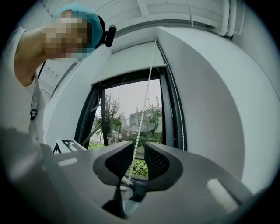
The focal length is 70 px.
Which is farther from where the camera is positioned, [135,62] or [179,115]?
[135,62]

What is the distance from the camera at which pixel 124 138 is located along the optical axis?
61.3cm

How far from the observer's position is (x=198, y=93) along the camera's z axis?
14.3cm

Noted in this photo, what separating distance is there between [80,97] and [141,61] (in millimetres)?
631

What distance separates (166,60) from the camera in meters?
0.420

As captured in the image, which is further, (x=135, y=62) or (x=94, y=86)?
(x=94, y=86)

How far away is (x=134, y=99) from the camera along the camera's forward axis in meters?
0.610

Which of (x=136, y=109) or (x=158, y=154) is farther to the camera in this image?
(x=136, y=109)

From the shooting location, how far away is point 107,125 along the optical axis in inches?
26.50

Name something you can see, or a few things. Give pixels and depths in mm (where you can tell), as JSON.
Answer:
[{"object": "bead chain", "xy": [141, 117]}, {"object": "pale roller blind", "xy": [131, 61], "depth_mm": 523}]

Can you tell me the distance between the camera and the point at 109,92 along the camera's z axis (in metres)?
0.689

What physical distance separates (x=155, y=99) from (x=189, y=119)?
14.58 inches

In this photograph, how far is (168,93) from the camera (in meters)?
0.371

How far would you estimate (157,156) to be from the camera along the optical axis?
0.233 ft

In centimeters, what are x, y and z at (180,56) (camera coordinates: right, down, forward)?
(15.9, -21.8, 19.7)

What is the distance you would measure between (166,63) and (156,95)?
0.258 meters

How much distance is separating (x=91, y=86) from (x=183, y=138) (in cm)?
87.3

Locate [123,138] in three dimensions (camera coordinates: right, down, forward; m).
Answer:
(-0.174, 0.278, 0.618)
